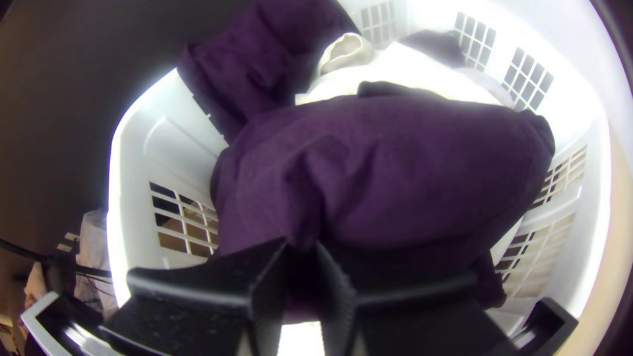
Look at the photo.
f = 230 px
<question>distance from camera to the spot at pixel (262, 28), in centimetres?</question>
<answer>Maybe 21.0 cm.</answer>
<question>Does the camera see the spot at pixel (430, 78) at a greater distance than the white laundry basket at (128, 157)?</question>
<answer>Yes.</answer>
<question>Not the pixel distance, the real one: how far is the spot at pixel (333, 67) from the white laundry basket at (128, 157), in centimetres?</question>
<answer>The distance is about 28.2 cm.</answer>
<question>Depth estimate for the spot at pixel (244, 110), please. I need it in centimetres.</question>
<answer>The camera is 25.6 cm from the spot at pixel (244, 110).</answer>
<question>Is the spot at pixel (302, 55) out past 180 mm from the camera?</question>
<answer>Yes.</answer>
